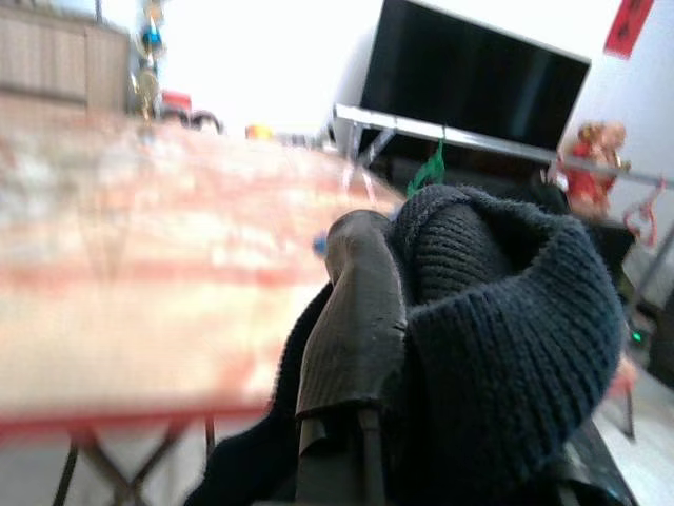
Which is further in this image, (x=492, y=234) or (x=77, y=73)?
(x=77, y=73)

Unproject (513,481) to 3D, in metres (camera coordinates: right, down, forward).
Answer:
(0.027, 0.036, 0.067)

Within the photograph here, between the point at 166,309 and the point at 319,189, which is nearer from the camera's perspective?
the point at 166,309

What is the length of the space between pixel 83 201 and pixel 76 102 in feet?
2.587

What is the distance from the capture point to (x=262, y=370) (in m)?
0.245

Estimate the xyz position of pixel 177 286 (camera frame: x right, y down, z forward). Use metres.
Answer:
(-0.115, 0.025, 0.305)

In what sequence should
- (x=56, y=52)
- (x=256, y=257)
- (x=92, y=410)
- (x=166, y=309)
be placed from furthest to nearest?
1. (x=56, y=52)
2. (x=256, y=257)
3. (x=166, y=309)
4. (x=92, y=410)

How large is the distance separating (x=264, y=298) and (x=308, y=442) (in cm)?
25.3

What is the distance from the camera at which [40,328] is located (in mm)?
231

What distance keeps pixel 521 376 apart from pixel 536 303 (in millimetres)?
12

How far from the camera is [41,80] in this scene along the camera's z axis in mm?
979

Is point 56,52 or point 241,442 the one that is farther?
point 56,52

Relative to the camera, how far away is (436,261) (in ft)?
0.249

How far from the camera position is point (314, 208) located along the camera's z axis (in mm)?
590

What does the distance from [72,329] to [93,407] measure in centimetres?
6.1

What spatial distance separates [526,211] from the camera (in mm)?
72

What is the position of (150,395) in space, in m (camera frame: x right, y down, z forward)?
(-0.093, 0.072, 0.209)

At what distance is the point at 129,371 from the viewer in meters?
0.220

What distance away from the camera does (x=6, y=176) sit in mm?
422

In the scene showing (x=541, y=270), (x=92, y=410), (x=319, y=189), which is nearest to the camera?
(x=541, y=270)

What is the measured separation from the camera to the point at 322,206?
608 mm

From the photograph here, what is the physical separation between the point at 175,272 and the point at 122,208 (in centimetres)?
14.2

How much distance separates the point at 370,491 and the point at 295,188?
2.045 ft
